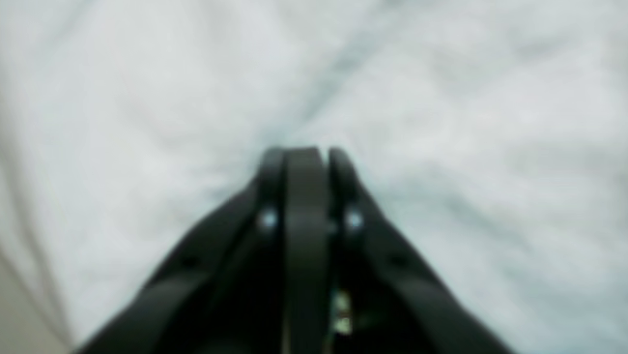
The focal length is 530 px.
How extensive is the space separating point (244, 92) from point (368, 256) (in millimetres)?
66

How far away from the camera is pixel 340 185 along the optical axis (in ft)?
0.342

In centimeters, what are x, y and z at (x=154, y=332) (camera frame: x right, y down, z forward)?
(-2.1, 2.1, 6.9)

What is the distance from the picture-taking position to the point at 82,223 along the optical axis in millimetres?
146

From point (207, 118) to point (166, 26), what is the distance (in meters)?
0.029

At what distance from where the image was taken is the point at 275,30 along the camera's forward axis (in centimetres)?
13.6

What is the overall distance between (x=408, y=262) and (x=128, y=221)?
0.287ft

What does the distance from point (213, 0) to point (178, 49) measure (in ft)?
0.053

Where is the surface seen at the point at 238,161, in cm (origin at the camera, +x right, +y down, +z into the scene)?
(-2.0, -0.4, 13.7)

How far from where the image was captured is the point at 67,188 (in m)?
0.147

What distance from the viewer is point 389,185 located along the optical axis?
130 millimetres

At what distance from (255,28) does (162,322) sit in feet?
0.291

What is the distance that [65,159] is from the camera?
148 mm

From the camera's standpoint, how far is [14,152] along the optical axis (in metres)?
0.150

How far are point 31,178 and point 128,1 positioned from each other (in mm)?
57

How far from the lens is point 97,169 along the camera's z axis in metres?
0.147

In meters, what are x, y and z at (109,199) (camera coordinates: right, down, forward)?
(-0.057, 0.006, 0.145)

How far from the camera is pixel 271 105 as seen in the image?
0.445 ft
